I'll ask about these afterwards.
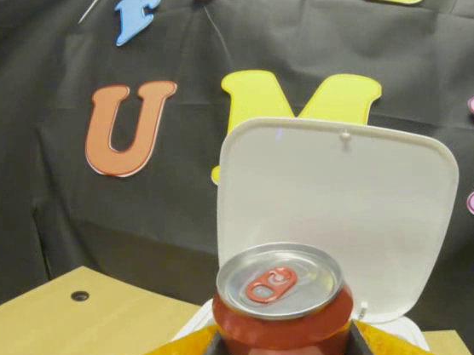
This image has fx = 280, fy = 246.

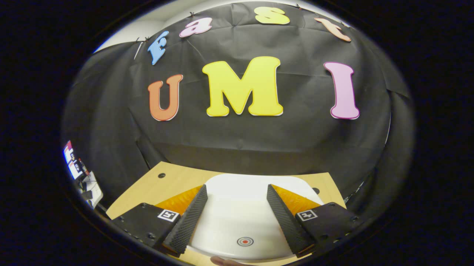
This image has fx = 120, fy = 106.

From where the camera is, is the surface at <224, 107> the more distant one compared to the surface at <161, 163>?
No.
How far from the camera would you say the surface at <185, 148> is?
64.8 cm.
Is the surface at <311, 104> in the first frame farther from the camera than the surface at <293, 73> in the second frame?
Yes.
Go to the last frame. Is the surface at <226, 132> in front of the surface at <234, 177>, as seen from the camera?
No.
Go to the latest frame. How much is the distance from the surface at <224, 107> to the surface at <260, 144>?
25.2 cm.
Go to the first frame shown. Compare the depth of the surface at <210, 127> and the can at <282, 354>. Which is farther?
The surface at <210, 127>.
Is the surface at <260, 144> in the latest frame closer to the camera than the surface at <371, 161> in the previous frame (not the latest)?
No.
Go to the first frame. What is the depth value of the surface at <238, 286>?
10.5 cm.
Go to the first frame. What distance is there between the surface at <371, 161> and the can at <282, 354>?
15.7 cm.
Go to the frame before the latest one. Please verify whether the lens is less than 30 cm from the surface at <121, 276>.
No.
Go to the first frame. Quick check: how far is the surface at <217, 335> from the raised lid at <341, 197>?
14.1 cm.
